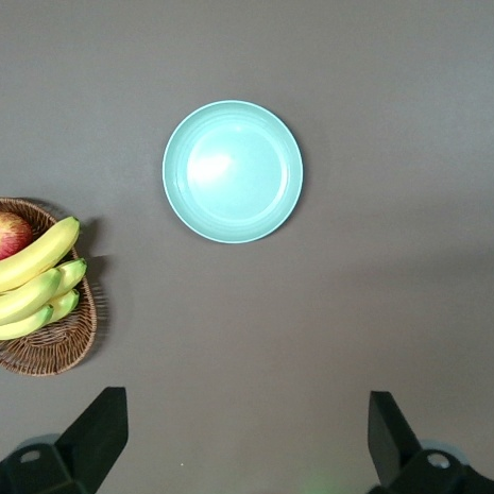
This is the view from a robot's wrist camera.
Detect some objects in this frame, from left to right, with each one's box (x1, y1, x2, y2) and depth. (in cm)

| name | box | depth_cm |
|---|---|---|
| yellow banana | [47, 289, 80, 324] | 59.3 |
| yellow banana | [54, 258, 87, 296] | 57.6 |
| light blue plate | [163, 100, 303, 243] | 59.7 |

